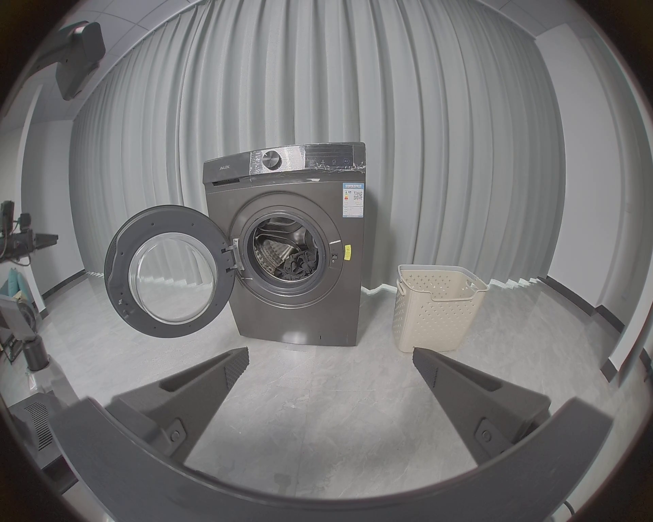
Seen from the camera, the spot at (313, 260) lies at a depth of 80.1 cm.
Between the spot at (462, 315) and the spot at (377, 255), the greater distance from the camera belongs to the spot at (377, 255).
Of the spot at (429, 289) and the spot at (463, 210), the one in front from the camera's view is the spot at (429, 289).
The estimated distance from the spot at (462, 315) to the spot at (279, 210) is 83.7 cm.
